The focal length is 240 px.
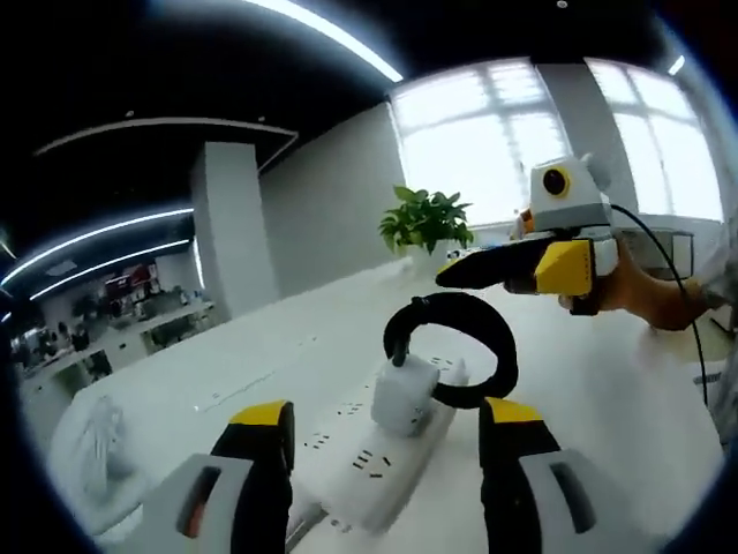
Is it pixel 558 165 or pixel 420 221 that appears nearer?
pixel 558 165

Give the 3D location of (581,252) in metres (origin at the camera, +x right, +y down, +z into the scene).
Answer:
(0.101, -0.018, 0.090)

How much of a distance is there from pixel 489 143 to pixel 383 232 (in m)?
1.734

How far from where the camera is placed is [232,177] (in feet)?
7.477

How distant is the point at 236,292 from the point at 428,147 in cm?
253.7

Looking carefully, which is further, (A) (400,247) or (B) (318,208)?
(B) (318,208)

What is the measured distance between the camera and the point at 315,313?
68.9 cm

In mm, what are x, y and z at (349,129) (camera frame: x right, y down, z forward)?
(-359, -1934, 2502)

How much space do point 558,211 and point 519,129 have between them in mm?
2387

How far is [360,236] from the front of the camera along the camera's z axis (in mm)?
2817

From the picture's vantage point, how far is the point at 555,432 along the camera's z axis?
132mm

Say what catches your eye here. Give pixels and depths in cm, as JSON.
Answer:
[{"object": "white desk", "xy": [290, 334], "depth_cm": 53.7}, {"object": "white power strip", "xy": [369, 468], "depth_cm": 12.7}, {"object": "white charger", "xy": [404, 398], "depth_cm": 14.3}, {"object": "potted plant", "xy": [426, 219], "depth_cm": 85.6}]

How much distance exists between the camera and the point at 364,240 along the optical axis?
110.34 inches

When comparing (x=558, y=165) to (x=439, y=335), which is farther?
(x=439, y=335)

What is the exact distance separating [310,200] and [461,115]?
217.2 centimetres

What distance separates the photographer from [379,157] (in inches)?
95.55

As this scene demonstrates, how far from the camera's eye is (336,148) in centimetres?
266.2

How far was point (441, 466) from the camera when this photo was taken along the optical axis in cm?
14.2
